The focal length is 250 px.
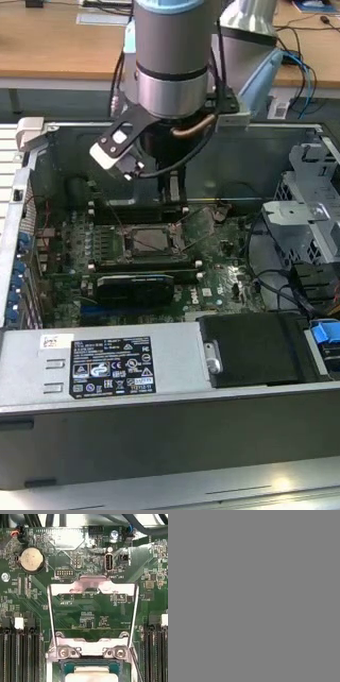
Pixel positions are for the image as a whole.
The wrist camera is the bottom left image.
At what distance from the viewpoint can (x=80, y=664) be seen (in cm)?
20.0

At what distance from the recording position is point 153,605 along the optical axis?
21.0cm

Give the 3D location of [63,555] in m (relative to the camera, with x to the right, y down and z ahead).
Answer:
(-0.018, -0.037, 0.215)

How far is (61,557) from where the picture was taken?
0.215 meters

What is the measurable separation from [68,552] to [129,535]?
5.3cm

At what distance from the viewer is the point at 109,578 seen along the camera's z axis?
210 millimetres

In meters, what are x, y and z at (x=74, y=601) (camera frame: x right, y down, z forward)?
(-0.008, 0.003, 0.211)

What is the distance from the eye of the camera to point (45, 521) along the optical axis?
9.24 inches

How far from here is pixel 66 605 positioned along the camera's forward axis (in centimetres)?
21.1

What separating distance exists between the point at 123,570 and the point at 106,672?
86mm

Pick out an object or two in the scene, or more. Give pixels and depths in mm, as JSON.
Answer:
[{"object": "cpu cover", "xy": [92, 591], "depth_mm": 208}]

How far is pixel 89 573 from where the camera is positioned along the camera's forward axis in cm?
21.0

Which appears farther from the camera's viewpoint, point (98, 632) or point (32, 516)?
point (32, 516)

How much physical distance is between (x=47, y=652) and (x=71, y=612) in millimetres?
39

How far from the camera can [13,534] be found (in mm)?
196

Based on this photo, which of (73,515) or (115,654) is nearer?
(115,654)

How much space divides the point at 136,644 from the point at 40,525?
0.450ft

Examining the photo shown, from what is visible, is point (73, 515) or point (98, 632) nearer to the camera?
point (98, 632)
